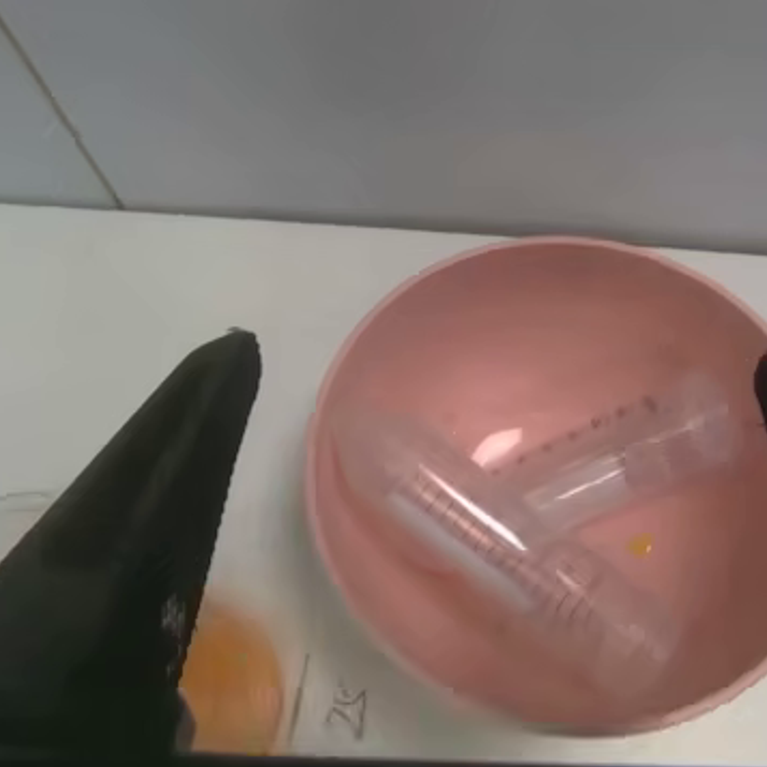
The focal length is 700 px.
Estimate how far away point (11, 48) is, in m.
0.26
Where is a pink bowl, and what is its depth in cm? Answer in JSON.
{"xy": [546, 325], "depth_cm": 25.3}
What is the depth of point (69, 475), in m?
0.28
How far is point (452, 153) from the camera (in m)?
0.29
